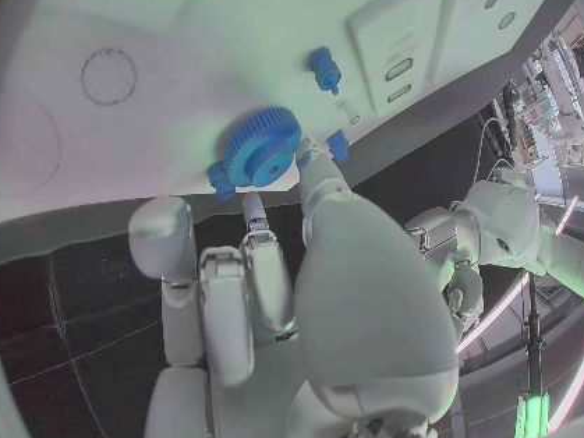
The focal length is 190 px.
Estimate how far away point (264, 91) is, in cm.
9.8
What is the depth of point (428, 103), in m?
0.221
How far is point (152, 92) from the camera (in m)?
0.058
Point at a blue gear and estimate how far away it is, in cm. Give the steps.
Location: (261, 151)
Opposite edges: (230, 182), (294, 117)
Span in the image = √((294 - 230)² + (182 - 117)²) = 91 px
Physical span ≈ 5.8 cm
Depth = focal length × physical span / span in the image = 190 × 5.8 / 91 = 12.1 cm
